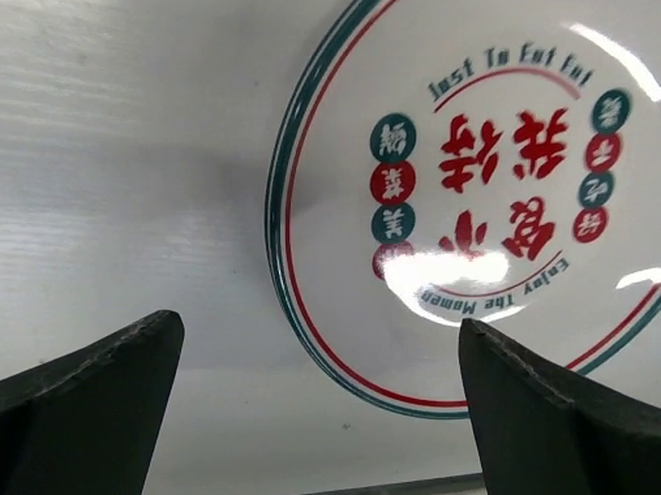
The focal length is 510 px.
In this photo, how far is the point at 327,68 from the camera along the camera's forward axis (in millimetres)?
177

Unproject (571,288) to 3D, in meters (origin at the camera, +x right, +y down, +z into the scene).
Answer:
(0.119, 0.020, 0.249)

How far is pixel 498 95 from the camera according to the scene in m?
0.198

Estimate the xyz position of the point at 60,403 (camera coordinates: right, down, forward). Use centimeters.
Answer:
(-4.6, 2.7, 8.7)

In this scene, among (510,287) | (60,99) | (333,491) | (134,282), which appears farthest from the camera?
(333,491)

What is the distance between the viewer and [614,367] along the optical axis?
0.286 meters

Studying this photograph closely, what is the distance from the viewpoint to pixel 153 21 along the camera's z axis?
0.517 ft

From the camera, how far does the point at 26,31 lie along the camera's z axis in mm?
150

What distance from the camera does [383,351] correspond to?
234 mm

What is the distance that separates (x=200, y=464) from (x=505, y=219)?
0.579 ft

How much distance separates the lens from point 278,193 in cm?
19.0

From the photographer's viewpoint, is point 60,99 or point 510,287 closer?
point 60,99

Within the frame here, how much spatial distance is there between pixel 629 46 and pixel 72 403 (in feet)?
0.750

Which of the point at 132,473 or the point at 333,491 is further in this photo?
the point at 333,491

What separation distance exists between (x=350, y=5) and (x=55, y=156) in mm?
107

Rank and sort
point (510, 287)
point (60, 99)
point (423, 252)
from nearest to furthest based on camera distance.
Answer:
point (60, 99) → point (423, 252) → point (510, 287)

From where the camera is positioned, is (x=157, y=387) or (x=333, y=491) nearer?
(x=157, y=387)

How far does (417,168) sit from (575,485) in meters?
0.143

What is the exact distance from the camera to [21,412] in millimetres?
77

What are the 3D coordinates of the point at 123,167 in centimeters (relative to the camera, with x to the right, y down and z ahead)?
(-6.9, -2.7, 17.2)

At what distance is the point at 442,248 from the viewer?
218mm

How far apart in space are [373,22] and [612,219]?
14.7cm

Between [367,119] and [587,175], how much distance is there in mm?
107
